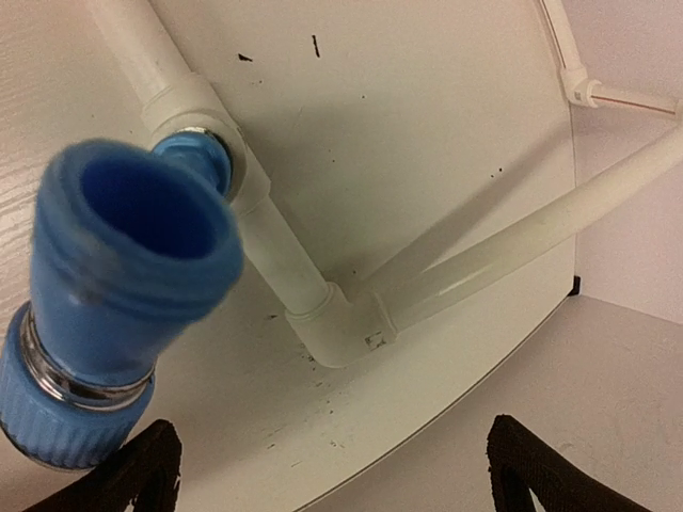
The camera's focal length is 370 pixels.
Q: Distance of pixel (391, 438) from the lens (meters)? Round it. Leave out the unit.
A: 0.29
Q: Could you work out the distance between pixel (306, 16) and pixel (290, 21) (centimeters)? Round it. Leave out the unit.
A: 1
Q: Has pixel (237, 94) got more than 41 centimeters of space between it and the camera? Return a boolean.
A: false
